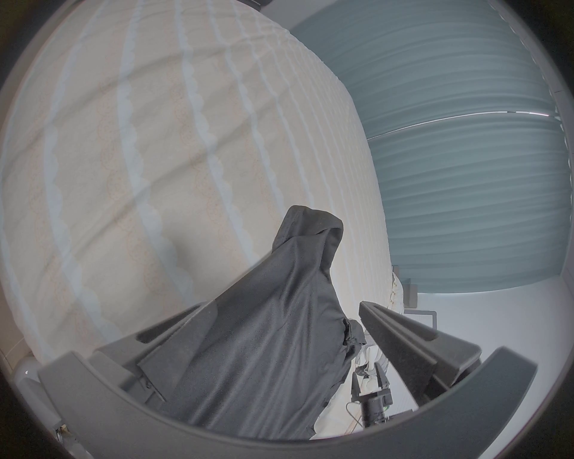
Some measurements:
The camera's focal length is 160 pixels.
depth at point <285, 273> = 18.8 centimeters
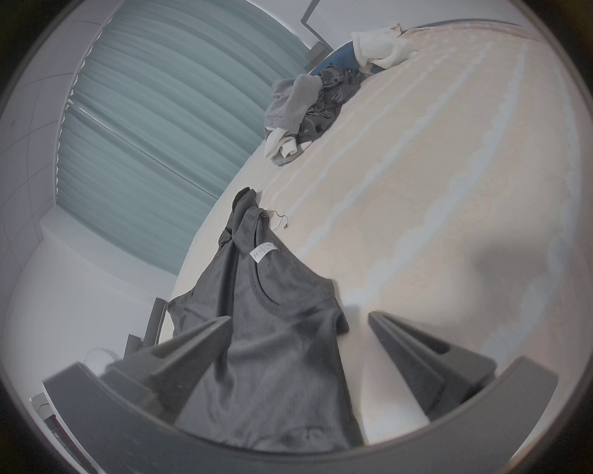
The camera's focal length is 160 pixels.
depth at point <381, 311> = 8.3 centimeters
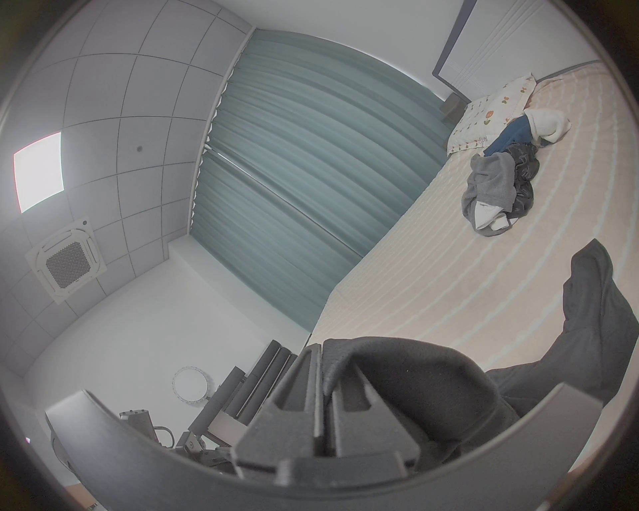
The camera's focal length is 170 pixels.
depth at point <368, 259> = 133.7 centimeters
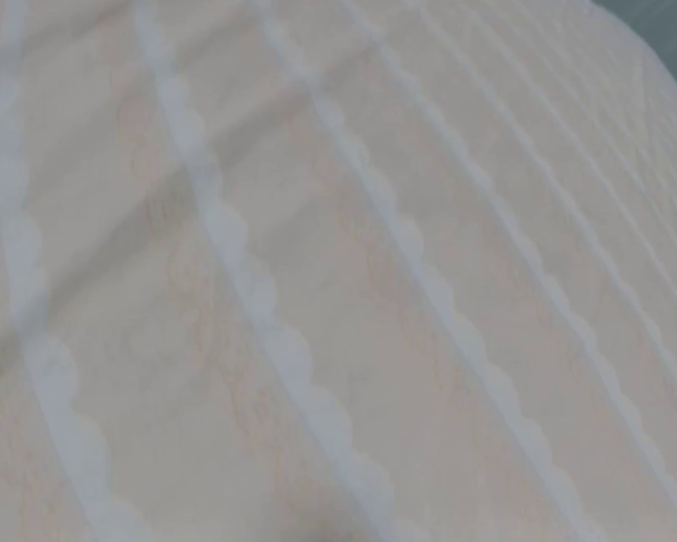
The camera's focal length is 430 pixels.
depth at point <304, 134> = 22.8 centimeters
